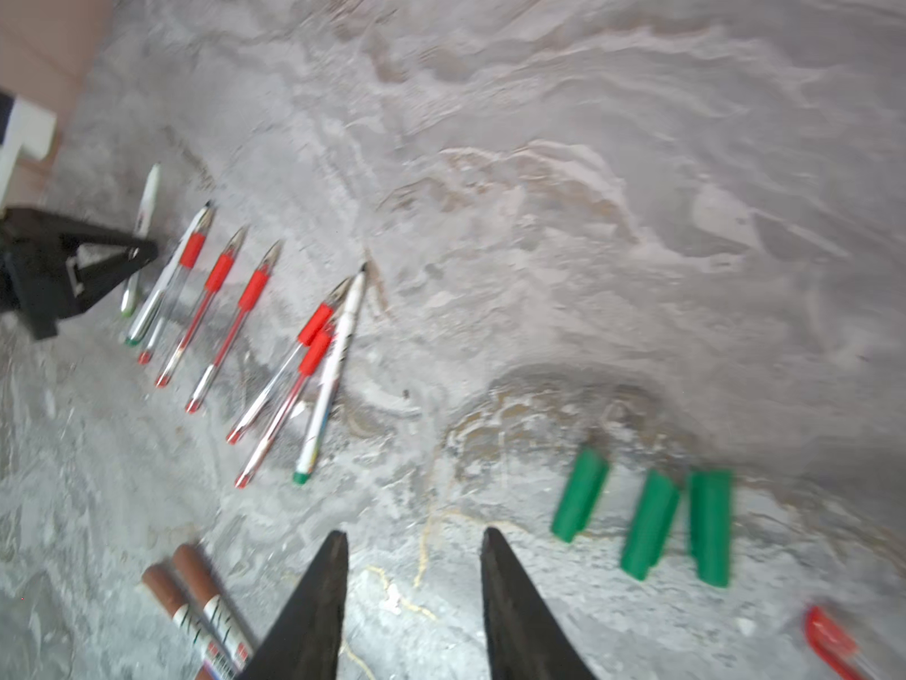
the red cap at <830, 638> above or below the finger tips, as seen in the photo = Below
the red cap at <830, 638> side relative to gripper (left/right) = Right
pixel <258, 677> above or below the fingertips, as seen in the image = Below
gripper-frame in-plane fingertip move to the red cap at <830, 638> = Right by 151 millimetres; down by 66 millimetres
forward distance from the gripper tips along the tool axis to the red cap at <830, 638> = 16 millimetres
